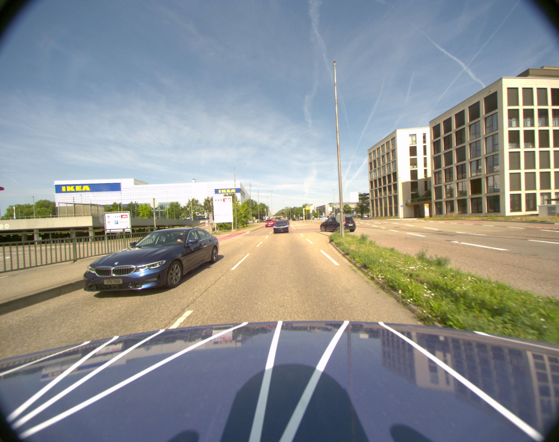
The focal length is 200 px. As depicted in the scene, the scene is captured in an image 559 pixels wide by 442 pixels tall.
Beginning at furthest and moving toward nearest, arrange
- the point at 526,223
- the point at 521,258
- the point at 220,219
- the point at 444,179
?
the point at 444,179 > the point at 220,219 > the point at 526,223 > the point at 521,258

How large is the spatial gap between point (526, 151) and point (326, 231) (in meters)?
39.9

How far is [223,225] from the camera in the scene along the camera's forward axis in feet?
136

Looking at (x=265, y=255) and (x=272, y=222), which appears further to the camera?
(x=272, y=222)

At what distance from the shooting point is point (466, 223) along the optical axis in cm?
2286

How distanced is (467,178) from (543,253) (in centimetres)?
4241

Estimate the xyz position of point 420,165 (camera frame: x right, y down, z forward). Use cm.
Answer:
(4136, -1701, 5808)

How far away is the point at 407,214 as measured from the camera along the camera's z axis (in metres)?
58.7

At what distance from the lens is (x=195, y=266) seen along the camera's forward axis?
6000 mm

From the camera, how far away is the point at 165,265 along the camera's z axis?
4.56 m

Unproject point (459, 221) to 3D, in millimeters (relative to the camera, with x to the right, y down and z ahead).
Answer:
(23580, -203, 25847)

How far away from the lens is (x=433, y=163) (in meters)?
46.4

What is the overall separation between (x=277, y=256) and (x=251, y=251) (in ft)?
8.70

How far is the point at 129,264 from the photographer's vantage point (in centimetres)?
443

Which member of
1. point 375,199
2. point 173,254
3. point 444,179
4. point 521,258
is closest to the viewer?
point 173,254

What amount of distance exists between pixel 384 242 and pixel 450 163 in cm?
4560

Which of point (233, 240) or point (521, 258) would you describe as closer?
point (521, 258)

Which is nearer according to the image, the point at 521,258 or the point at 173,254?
the point at 173,254

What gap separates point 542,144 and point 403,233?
39.8 m

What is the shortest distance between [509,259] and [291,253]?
7823mm

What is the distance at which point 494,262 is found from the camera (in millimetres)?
6358

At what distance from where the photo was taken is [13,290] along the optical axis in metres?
4.78

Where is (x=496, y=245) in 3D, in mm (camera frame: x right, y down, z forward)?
(10326, 1077, 9397)
